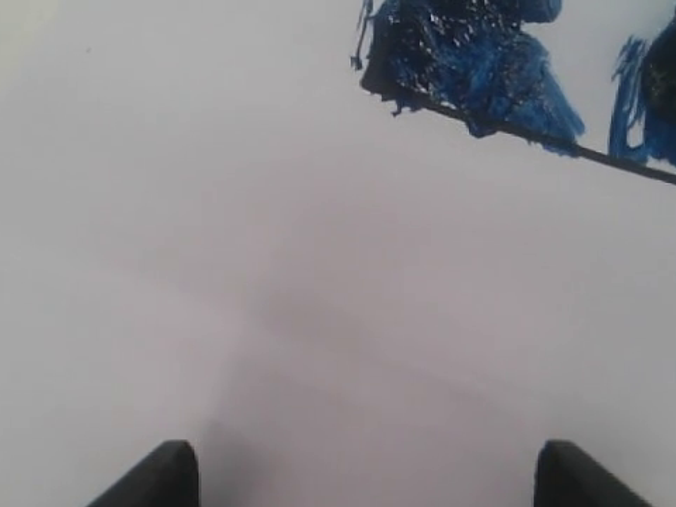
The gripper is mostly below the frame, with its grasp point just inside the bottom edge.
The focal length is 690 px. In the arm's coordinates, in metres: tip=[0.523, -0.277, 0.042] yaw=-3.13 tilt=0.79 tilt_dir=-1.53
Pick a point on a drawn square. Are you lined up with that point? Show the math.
Drawn square: pixel (500, 72)
Where the gripper would land if lowered straight down: (366, 500)
Gap right in the image: about 0.033 m
Gap up in the image: about 0.099 m
Image right, in the arm's axes = (cos(yaw), sin(yaw)) = (cos(-3.13), sin(-3.13)) = (-1.000, -0.012)
Image up, in the arm's axes = (-sin(yaw), cos(yaw)) = (0.012, -1.000)
Move = gap right * image right + gap up * image up = 0.033 * (-1.000, -0.012) + 0.099 * (0.012, -1.000) = (-0.032, -0.099) m
Target = tip + move = (0.523, -0.277) + (-0.032, -0.099) = (0.491, -0.376) m
Length of the move = sqrt((-0.032)^2 + (-0.099)^2) = 0.104 m
Lined up (within 0.02 m)? 0.104 >= 0.02, so no
